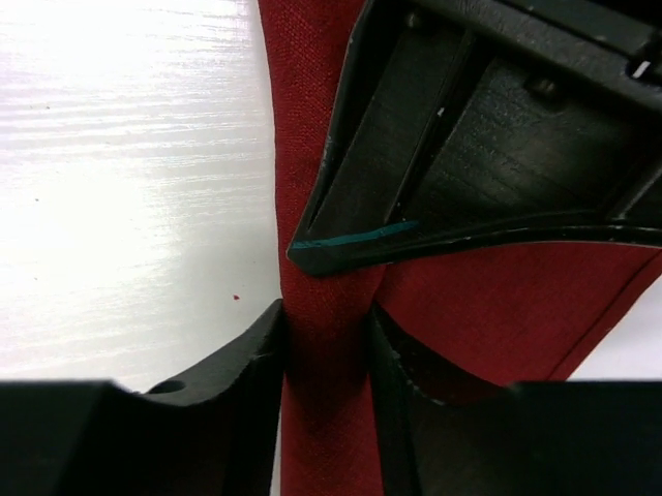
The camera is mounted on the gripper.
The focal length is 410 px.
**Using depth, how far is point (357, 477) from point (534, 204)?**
12.2cm

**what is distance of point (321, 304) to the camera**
12.6cm

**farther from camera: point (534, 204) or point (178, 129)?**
point (178, 129)

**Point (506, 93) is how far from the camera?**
7.8cm

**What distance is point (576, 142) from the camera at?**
7.4cm

